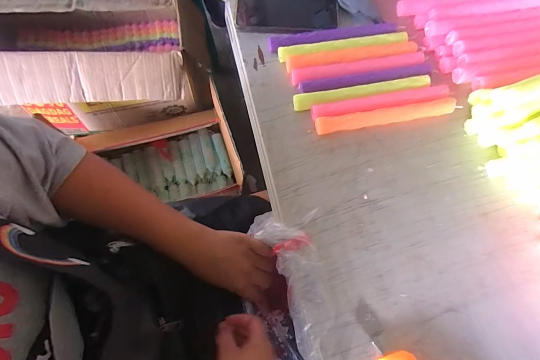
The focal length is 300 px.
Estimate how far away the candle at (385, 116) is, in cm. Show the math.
Edges: (315, 127), (455, 106)
True size ≈ 19.6 cm
Size in the image = sqrt((455 - 315)^2 + (127 - 106)^2) = 142 px
Depth = focal length * true size / size in the image = 300 * 19.6 / 142 = 41.4 cm
